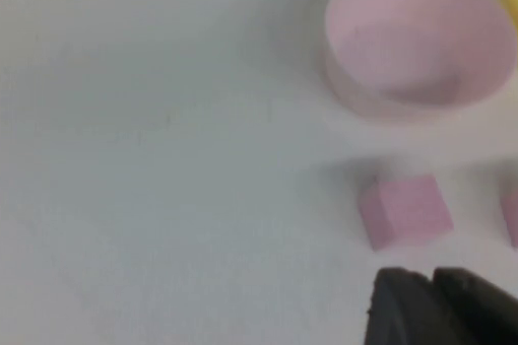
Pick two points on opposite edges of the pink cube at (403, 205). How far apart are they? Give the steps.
Physical size ≈ 3.7 cm
Edge pixels: (399, 179), (410, 241)
Size in pixels = √((410 − 399)² + (241 − 179)²) = 63 px
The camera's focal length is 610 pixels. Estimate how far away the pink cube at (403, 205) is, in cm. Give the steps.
Depth = focal length × physical size ÷ size in pixels = 610 × 3.7 ÷ 63 = 35.8 cm
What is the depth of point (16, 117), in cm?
39.5
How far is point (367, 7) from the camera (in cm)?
43.9
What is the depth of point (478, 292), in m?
0.101
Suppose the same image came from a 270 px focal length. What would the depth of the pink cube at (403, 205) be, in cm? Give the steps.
Depth = focal length × physical size ÷ size in pixels = 270 × 3.7 ÷ 63 = 15.9 cm
